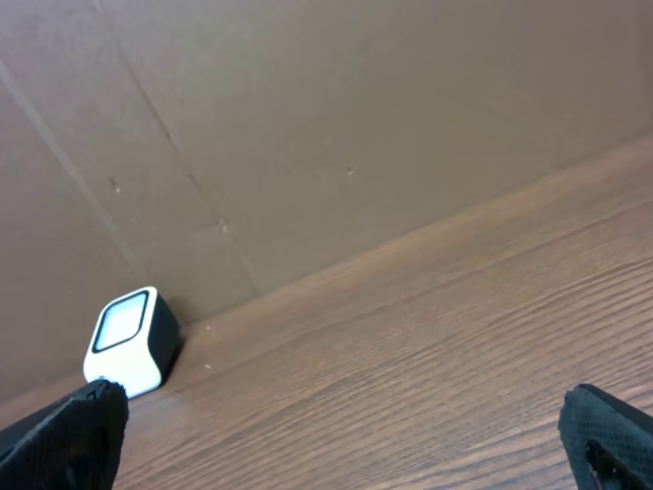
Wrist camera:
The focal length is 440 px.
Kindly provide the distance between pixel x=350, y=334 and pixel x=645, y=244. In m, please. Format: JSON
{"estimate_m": 0.303}
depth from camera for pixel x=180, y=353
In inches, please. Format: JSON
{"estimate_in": 24.4}
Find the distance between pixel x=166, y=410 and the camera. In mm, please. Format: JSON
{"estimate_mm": 503}
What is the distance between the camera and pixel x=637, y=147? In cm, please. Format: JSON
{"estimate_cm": 57.0}
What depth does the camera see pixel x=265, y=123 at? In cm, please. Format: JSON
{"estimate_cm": 58.3}
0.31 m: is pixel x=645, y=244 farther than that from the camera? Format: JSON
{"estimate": true}
